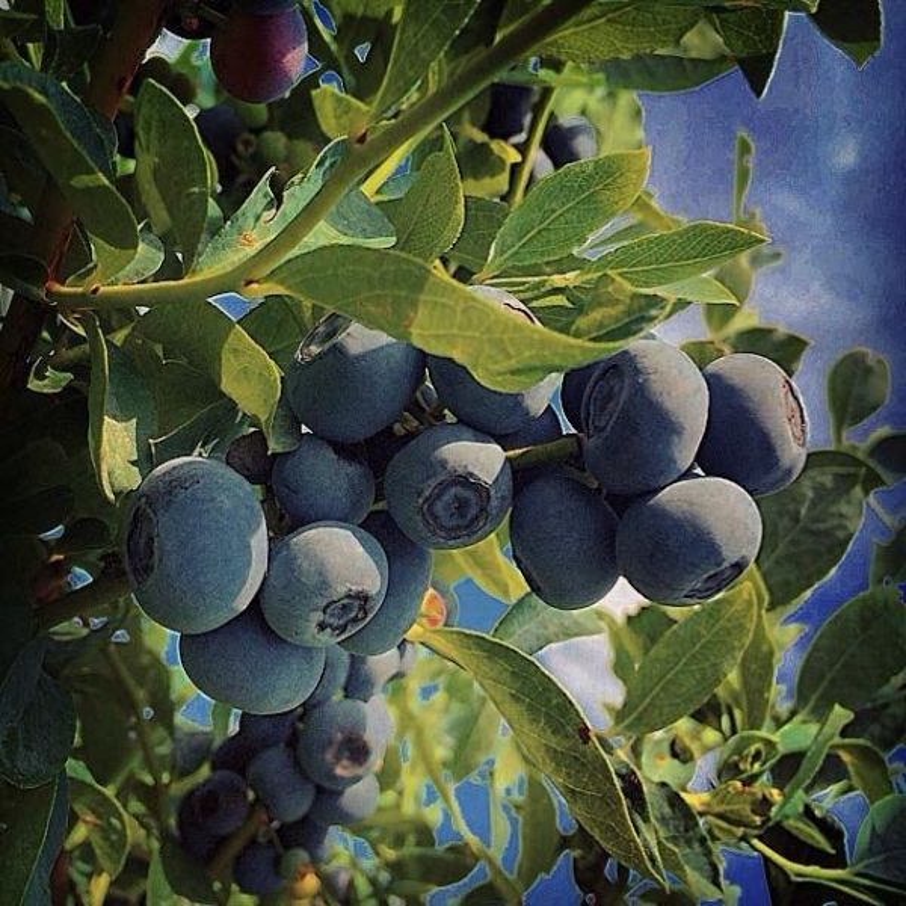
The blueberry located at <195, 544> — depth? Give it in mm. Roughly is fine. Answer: about 208 mm
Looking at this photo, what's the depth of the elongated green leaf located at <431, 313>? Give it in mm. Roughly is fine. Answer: about 189 mm
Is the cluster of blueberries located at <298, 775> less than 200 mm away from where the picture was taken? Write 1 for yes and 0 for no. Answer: 0
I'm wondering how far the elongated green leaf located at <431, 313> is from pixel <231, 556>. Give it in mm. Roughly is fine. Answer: about 38 mm
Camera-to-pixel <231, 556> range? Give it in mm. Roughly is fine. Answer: about 210 mm
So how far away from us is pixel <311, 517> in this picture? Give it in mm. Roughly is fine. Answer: about 217 mm
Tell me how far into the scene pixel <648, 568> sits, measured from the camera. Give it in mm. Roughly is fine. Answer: about 222 mm
